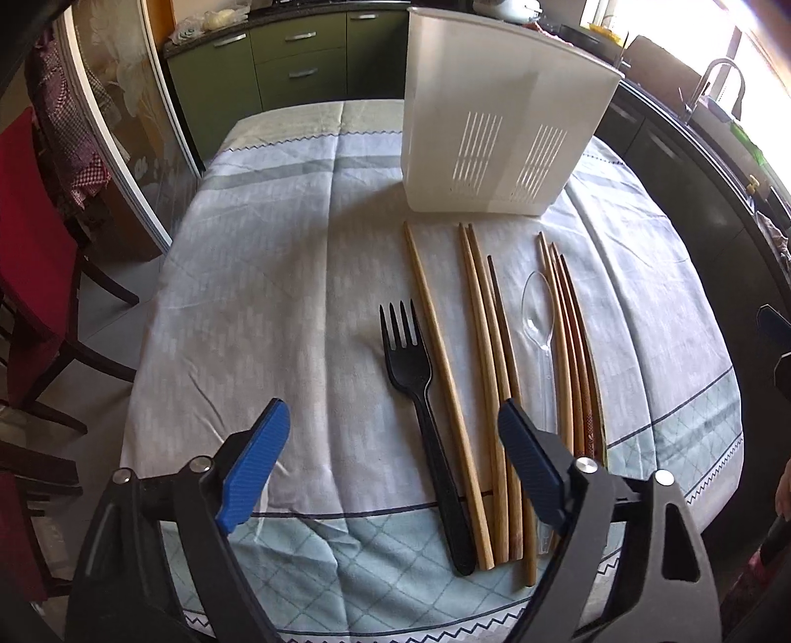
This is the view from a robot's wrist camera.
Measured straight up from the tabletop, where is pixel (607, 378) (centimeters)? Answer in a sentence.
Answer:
Its height is 0.0cm.
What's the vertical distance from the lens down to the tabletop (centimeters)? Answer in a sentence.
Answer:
It's 17.1cm up.
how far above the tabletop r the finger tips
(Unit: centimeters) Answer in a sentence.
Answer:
The tips are 3.8cm up.
